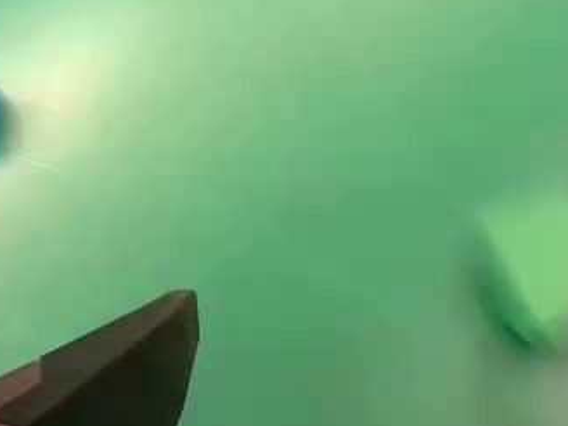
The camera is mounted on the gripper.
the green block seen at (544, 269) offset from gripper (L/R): 4.3 cm to the right.
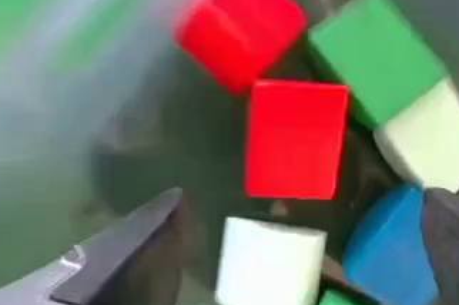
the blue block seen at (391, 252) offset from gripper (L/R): 2.9 cm to the right.
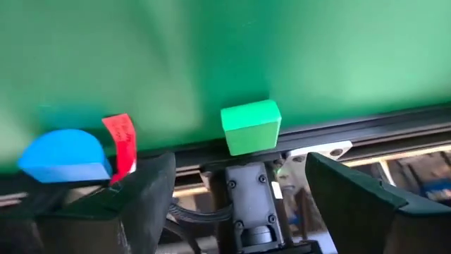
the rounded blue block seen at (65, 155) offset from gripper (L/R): 10.3 cm to the left.
